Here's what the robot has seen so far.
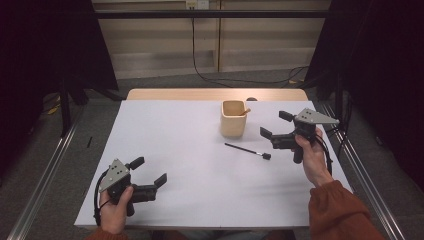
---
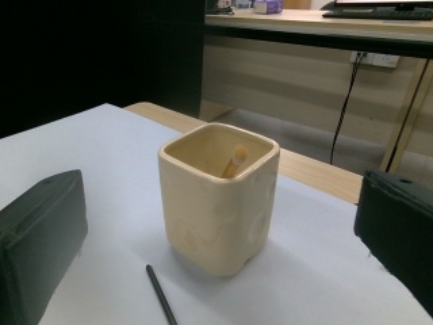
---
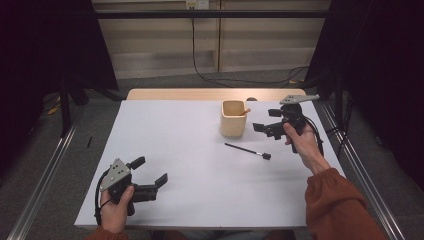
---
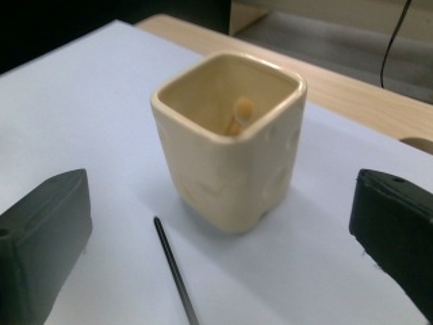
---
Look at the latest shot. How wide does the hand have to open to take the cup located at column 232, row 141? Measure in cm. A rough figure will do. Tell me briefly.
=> roughly 10 cm
